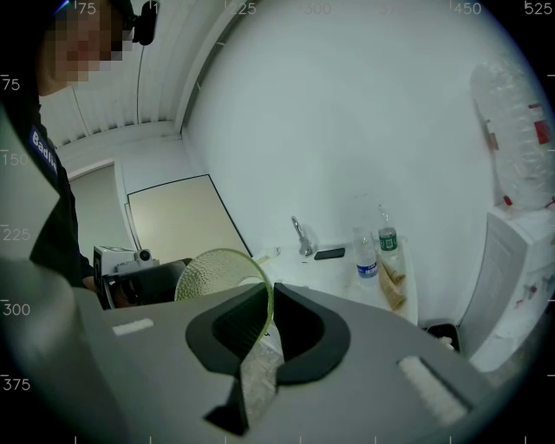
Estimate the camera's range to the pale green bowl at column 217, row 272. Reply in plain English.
The pale green bowl at column 217, row 272 has a depth from the camera of 12.4cm.

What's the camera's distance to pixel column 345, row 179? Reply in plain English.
In camera coordinates, pixel column 345, row 179 has a depth of 54.3cm.

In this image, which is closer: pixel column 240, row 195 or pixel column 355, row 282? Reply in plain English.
Of the two, pixel column 240, row 195 and pixel column 355, row 282, the one nearest the camera is pixel column 355, row 282.

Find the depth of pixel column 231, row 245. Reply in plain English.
Pixel column 231, row 245 appears at a camera distance of 126.0cm.

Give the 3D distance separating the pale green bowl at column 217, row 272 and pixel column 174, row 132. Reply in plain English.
The segment joining the pale green bowl at column 217, row 272 and pixel column 174, row 132 has a length of 222.5cm.

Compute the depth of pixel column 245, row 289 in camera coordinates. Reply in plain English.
The distance from the camera to pixel column 245, row 289 is 9.1cm.

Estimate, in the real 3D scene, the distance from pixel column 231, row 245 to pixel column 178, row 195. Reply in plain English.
In the real scene, pixel column 231, row 245 and pixel column 178, row 195 are separated by 73.6cm, point to point.

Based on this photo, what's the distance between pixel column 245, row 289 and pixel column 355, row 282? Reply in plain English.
Straight-line distance, pixel column 245, row 289 to pixel column 355, row 282: 47.7cm.

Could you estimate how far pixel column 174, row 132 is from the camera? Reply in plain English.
Pixel column 174, row 132 sits 134.1cm from the camera.

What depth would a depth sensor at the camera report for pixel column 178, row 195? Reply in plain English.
Pixel column 178, row 195 sits 111.0cm from the camera.

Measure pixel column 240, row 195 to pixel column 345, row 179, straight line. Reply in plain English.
As the crow flies, pixel column 240, row 195 to pixel column 345, row 179 is 83.2cm.

